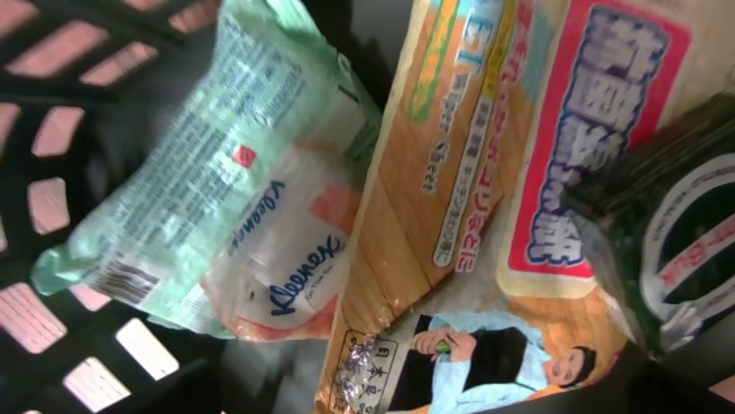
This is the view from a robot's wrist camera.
the barcode lateral displacement relative to the gripper:
4 inches left.
the teal packet @ <280, 102> up/down from approach axis (gripper frame):
2 inches up.
remaining end effector advance to the teal packet @ <280, 102>:
2 inches.
lateral correction for the teal packet @ <280, 102>:
Left.
